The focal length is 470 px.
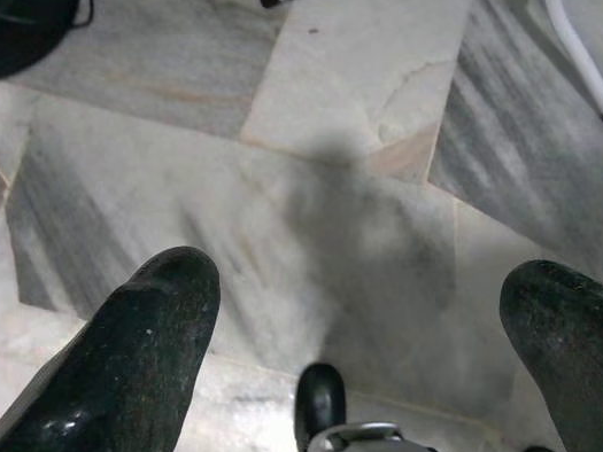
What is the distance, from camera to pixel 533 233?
680mm

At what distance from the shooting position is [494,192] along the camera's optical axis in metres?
0.69

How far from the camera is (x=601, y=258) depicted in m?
0.67

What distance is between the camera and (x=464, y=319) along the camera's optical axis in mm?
650

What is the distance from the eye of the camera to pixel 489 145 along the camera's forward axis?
0.71m

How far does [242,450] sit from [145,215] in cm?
35.5

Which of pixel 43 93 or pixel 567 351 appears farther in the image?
pixel 43 93

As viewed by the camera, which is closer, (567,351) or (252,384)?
(567,351)

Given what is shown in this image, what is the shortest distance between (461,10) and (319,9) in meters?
0.23

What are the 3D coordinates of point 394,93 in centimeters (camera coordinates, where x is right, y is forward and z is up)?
(14.8, 73.6, 20.9)

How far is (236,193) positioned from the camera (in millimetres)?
702

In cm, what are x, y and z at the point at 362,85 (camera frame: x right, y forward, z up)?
(9.7, 74.0, 22.2)

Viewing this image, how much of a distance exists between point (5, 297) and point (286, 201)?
0.41m

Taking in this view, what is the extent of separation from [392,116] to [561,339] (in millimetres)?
683

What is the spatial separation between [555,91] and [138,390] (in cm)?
83.1

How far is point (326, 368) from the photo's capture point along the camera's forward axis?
62.7 centimetres

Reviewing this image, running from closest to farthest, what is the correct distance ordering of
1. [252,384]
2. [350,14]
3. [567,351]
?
[567,351]
[252,384]
[350,14]

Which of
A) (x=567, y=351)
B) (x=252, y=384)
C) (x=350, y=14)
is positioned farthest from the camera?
(x=350, y=14)

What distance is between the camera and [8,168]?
72.4 cm

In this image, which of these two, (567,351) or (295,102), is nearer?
(567,351)

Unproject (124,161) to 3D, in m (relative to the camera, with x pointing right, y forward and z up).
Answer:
(-0.263, 0.720, 0.097)

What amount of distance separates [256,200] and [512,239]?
384 mm

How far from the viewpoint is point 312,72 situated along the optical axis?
0.75 metres
